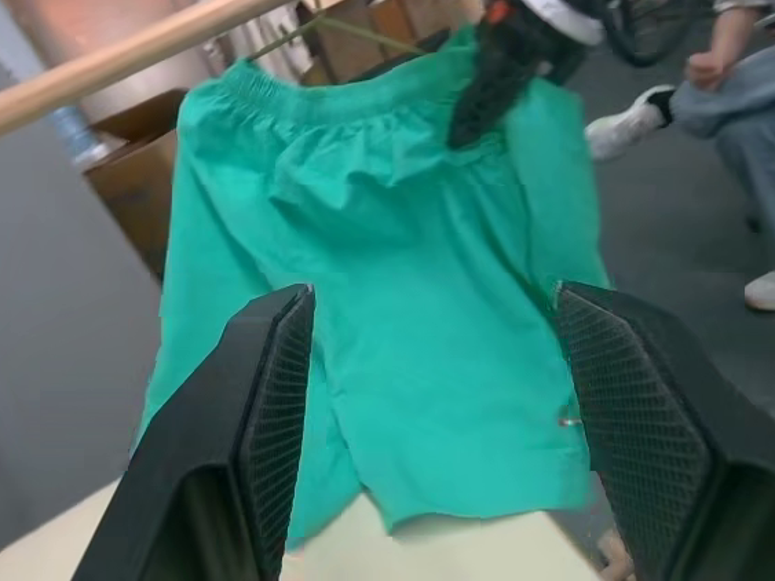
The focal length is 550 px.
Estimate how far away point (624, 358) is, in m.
0.078
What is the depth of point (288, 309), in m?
0.087
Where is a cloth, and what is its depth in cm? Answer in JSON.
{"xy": [434, 249], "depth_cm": 36.8}
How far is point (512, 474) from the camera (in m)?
0.309
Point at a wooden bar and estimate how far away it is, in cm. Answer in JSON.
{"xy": [76, 79], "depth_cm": 36.4}
